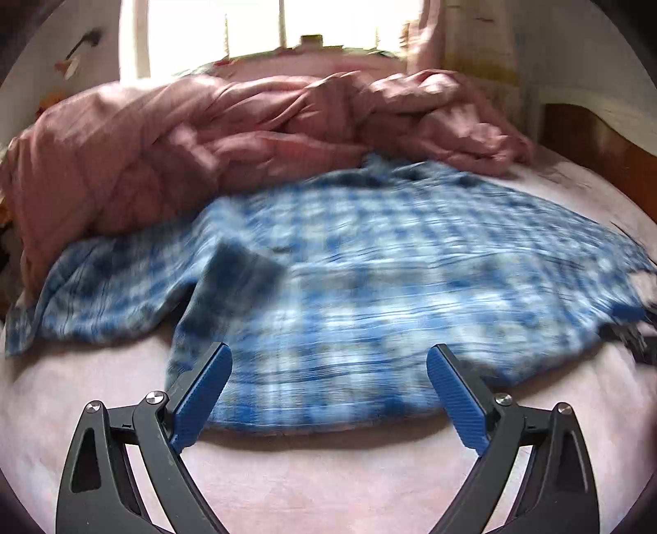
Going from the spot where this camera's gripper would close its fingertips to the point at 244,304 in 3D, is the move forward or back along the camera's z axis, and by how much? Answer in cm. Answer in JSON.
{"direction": "forward", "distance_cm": 6.2}

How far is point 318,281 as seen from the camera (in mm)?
223

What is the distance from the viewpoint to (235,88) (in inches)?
15.07

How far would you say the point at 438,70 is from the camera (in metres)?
0.60

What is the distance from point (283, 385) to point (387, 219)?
0.25 metres

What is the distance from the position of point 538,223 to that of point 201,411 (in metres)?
0.52

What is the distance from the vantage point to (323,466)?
0.11 meters

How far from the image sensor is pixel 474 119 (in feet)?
1.79

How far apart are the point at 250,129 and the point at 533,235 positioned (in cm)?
52.9

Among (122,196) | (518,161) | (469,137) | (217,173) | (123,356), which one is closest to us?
(123,356)

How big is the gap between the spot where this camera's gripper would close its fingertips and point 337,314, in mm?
65

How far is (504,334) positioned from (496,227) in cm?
25.2

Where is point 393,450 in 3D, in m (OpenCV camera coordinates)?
(0.039, 0.103, 0.117)

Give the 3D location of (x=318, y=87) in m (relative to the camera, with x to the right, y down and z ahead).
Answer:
(-0.017, -0.374, 0.406)

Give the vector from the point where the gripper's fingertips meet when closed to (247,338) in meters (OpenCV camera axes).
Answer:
(-0.058, 0.013, 0.047)

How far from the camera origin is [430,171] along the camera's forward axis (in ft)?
1.47

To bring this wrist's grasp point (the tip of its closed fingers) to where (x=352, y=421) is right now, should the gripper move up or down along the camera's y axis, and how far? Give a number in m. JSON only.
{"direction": "down", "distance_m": 0.048}

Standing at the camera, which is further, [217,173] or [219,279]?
[217,173]

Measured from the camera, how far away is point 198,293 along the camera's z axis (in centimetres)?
16.5

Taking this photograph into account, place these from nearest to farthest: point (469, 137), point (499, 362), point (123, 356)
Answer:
point (499, 362) → point (123, 356) → point (469, 137)

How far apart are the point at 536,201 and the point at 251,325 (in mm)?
590

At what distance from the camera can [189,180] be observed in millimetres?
320

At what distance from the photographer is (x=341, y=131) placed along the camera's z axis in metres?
0.47

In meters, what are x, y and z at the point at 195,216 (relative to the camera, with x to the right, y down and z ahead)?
(-0.193, -0.085, 0.329)

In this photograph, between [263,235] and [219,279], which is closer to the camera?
[219,279]

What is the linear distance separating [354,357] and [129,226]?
1.179ft

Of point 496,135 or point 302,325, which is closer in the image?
point 302,325
